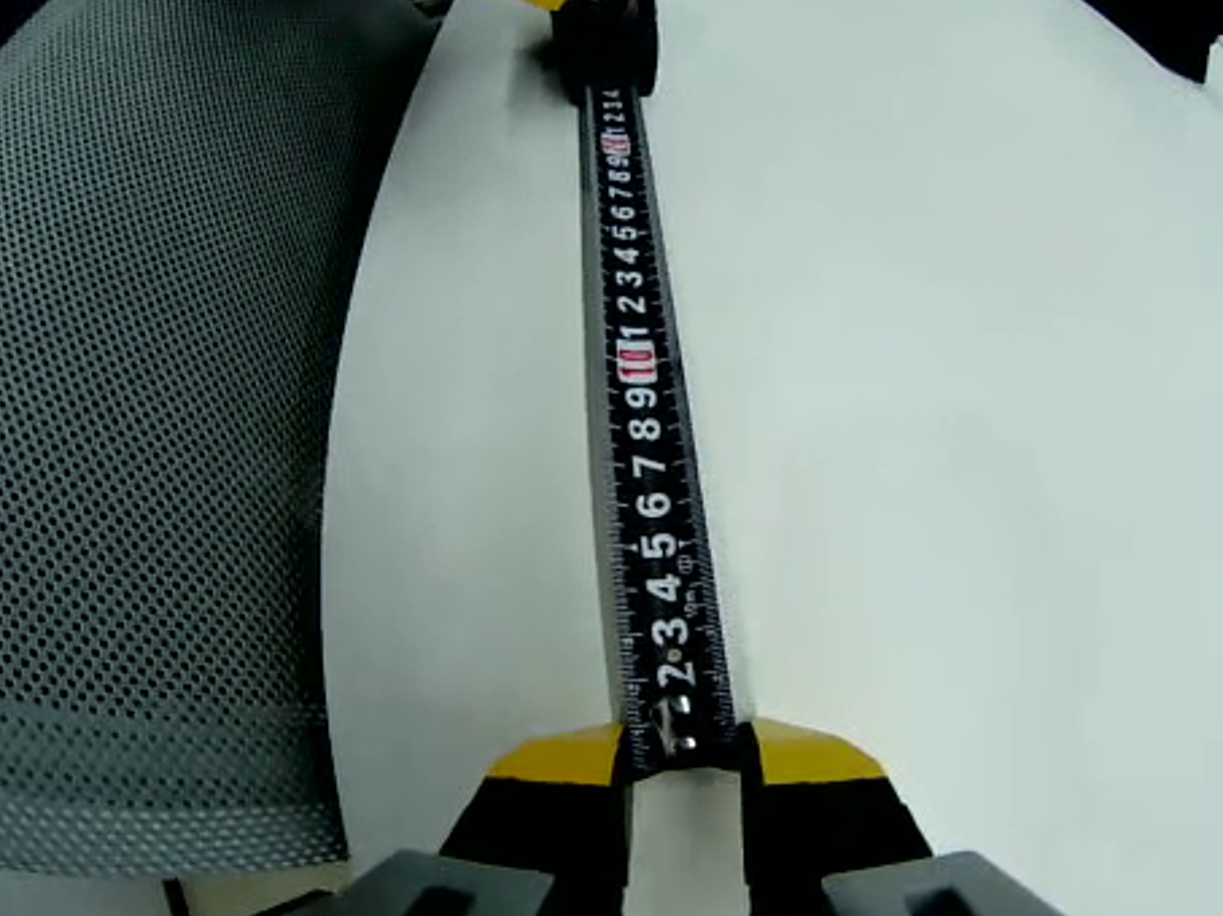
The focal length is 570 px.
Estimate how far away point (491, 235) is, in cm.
18.7
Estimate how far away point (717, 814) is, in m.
0.12
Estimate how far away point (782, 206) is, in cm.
18.5
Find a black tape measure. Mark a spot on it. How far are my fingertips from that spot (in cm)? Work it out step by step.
Where the fingertips would meet: at (687, 718), depth ≈ 12.5 cm
Black tape measure: at (677, 696), depth ≈ 11.8 cm
Forward = object depth - fingertip depth = 11.8 - 12.5 = -0.7 cm
Right of the fingertips ≈ -0.2 cm
Down from the fingertips ≈ -0.9 cm
Total distance = √(forward² + right² + down²) = √((-0.7)² + (-0.2)² + (-0.9)²) = 1.2 cm
